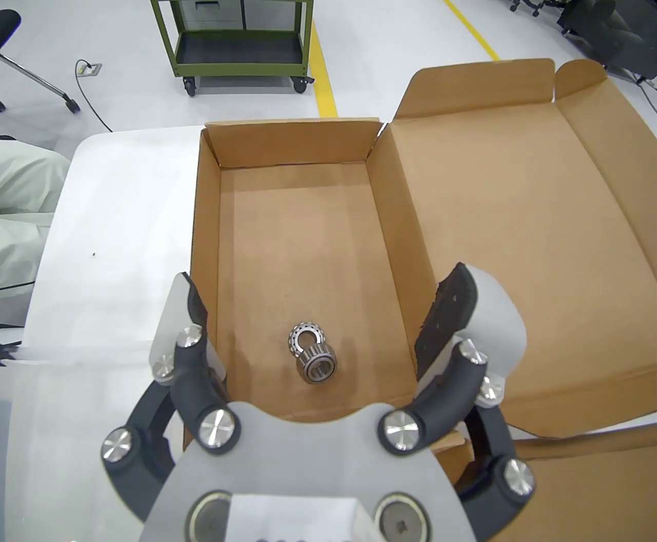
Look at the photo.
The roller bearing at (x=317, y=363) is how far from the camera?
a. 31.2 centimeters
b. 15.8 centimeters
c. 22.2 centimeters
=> c
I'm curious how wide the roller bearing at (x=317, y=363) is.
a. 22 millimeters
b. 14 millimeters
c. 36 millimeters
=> c
